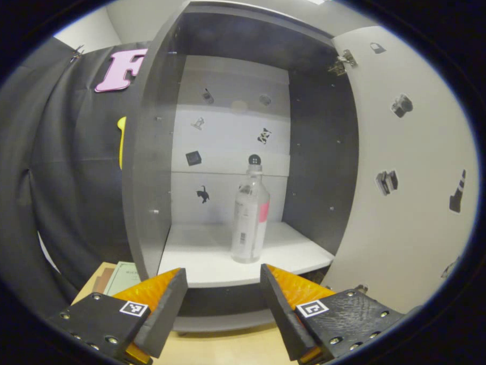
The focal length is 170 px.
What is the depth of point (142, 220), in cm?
19.9
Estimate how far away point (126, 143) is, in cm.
15.9
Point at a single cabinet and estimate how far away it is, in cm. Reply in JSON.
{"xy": [149, 165], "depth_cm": 23.7}
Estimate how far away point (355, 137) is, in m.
0.258
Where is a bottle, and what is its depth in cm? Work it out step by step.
Position in the image: (249, 217)
Edge pixels: (235, 211), (267, 215)
Size in the image = sqrt((267 - 235)^2 + (215 - 211)^2) = 32 px
Actual size: about 6.0 cm
Distance = focal length * actual size / size in the image = 170 * 6.0 / 32 = 31.9 cm
